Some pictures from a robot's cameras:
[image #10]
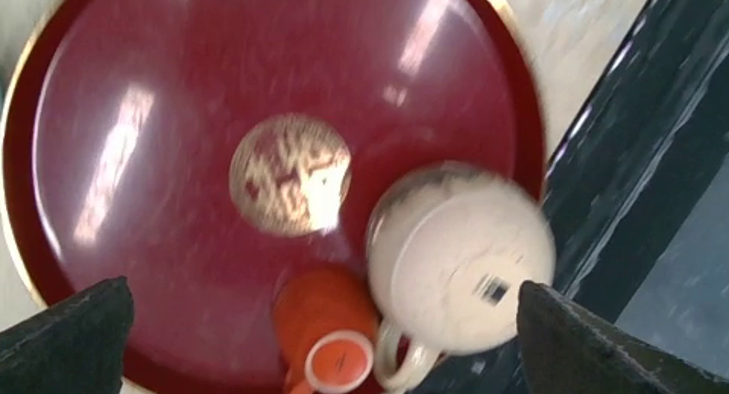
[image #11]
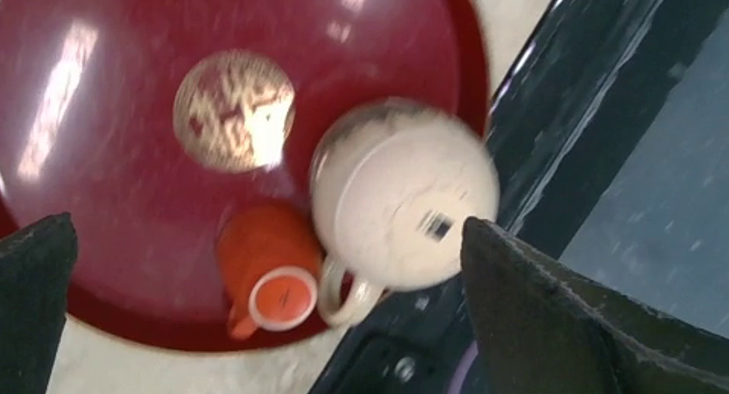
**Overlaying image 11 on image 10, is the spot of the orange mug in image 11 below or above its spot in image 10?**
above

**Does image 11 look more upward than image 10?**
no

